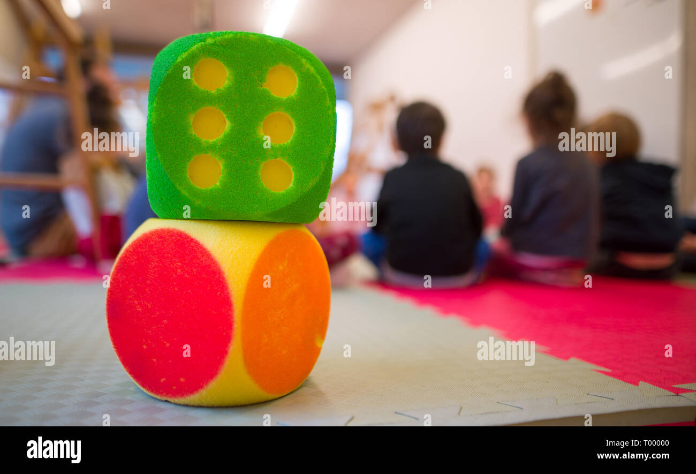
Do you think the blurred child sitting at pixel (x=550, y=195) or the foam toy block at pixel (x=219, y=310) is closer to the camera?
the foam toy block
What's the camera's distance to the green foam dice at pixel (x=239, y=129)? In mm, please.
593 mm
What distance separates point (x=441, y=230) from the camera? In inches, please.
58.7 in
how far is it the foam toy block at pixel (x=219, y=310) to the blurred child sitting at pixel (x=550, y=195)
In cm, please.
114.6 cm
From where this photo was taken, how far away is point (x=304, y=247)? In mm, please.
637 mm
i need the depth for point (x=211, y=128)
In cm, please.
59.4 cm
